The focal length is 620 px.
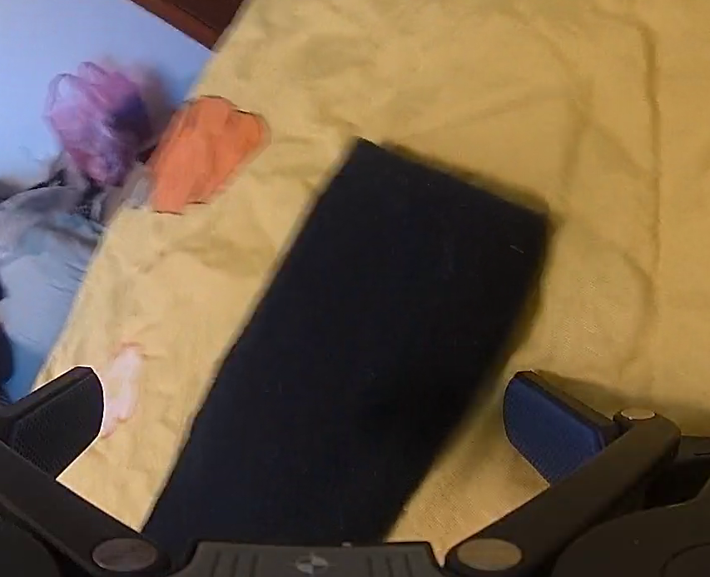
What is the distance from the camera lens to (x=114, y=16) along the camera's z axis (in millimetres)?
1839

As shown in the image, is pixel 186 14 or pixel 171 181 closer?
pixel 171 181

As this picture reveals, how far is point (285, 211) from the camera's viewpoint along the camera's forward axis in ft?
0.728

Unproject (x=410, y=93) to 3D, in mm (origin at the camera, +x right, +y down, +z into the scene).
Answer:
(18, -61, 188)

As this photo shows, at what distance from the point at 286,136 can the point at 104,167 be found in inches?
65.47

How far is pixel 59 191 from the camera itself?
167.3cm

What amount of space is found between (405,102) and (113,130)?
67.55 inches

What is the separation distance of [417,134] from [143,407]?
172 millimetres

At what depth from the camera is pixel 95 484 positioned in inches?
10.91

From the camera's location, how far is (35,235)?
1.574 m

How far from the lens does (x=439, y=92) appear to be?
17.6 cm

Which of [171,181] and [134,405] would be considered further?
[171,181]

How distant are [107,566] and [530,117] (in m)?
0.134

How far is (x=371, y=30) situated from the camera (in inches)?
8.78

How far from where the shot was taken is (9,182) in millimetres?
1907

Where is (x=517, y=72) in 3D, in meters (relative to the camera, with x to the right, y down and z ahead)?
(0.044, -0.056, 0.154)

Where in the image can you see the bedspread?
[651,72]

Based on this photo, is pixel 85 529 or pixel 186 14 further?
pixel 186 14
